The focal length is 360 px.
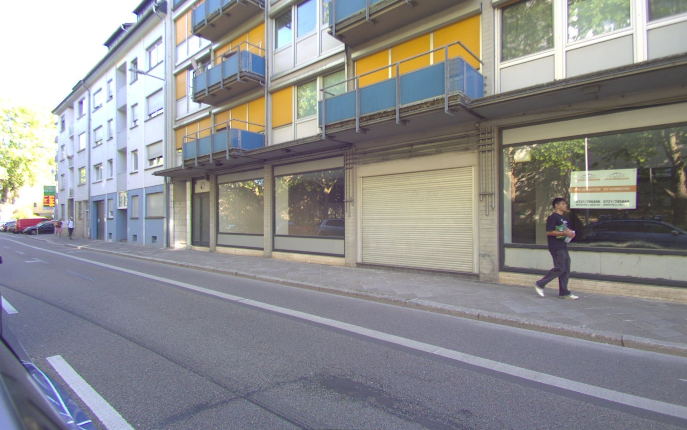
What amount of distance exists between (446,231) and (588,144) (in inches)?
134

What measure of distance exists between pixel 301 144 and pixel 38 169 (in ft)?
289

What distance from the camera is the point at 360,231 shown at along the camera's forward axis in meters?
10.4

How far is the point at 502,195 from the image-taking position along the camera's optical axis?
25.5 ft

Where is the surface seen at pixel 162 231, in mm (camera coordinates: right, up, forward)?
(-9478, -928, 19325)

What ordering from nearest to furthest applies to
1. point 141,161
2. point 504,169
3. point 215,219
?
point 504,169 → point 215,219 → point 141,161

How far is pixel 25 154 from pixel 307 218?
79.7 meters

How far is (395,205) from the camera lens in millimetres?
9640

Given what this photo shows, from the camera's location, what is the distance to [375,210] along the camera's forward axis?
33.0 ft

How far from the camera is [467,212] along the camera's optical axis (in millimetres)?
8328

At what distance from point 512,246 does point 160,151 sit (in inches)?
734

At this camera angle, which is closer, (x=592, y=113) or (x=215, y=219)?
(x=592, y=113)

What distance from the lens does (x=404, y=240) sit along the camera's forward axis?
943cm

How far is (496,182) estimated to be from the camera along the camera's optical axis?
7.78 m

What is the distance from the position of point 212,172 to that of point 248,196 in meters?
2.08

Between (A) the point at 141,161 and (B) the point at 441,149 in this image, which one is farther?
(A) the point at 141,161

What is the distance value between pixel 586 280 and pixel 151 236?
20.5m

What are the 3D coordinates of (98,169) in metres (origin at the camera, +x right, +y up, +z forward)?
(-19.29, 3.45, 28.79)

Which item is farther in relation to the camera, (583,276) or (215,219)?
(215,219)

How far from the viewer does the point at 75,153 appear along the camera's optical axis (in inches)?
1267

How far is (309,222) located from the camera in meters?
20.0

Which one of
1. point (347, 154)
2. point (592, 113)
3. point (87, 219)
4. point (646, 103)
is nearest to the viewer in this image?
point (646, 103)

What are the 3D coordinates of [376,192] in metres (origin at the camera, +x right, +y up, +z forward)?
(1.09, 0.57, 10.03)
